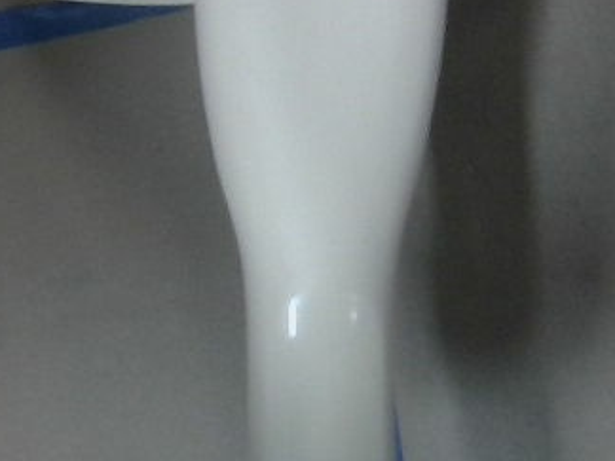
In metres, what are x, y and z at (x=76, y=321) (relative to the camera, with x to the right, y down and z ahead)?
(-0.069, 0.027, 0.261)

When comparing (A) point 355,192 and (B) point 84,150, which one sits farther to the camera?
(B) point 84,150

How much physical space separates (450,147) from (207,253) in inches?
2.84

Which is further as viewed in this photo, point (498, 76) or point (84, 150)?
point (84, 150)

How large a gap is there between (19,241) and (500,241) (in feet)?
0.46

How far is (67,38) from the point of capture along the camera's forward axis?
243 millimetres

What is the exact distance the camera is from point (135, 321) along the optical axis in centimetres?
25.6

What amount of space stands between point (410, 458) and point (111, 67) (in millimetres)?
136

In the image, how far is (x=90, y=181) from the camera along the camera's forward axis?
250 millimetres

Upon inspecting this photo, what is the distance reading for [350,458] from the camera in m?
0.13

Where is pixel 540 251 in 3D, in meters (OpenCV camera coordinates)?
(0.058, 0.005, 0.224)

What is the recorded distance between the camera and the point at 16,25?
24.5cm

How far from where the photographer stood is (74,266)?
0.26 meters

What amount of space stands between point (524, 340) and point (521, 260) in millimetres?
21

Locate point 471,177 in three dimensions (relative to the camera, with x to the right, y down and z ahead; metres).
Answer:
(0.041, -0.013, 0.224)

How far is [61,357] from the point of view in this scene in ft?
0.87

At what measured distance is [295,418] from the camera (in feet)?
0.44

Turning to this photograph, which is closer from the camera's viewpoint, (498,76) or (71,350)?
(498,76)

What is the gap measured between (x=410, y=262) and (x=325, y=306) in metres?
0.10

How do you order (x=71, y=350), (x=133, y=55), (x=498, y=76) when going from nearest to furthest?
(x=498, y=76) < (x=133, y=55) < (x=71, y=350)

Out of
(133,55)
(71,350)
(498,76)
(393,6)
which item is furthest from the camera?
(71,350)

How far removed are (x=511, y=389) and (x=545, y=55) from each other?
3.33 inches

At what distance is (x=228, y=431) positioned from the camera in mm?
256
